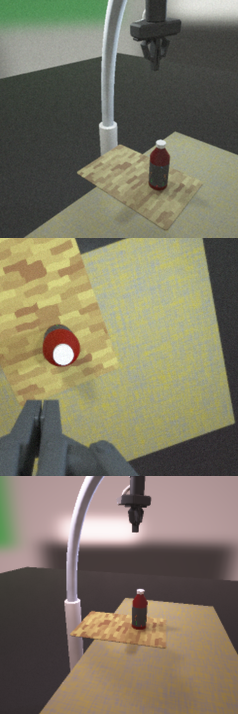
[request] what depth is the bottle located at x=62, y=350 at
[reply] 32.6 centimetres.
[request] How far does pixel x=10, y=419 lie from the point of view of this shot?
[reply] 49.3 centimetres.
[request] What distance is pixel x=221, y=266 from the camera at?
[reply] 141.3 centimetres.
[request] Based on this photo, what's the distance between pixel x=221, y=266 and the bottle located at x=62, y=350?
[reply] 134.7 centimetres.
